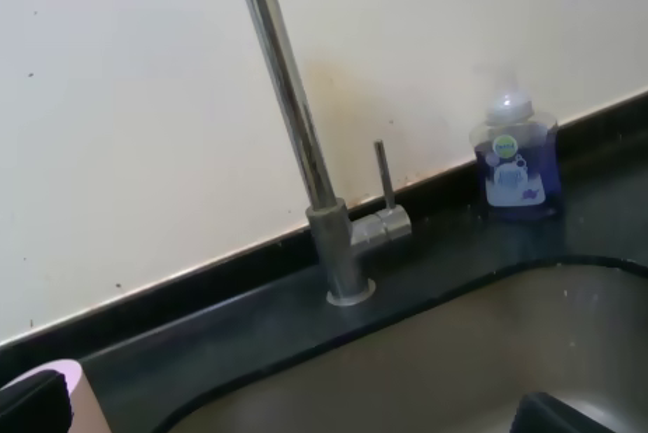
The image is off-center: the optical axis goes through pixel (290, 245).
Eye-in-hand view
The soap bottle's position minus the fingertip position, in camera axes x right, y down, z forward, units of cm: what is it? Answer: (22.3, -14.2, 35.7)
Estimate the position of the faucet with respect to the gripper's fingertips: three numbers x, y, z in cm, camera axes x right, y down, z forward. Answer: (5.1, -4.1, 32.3)
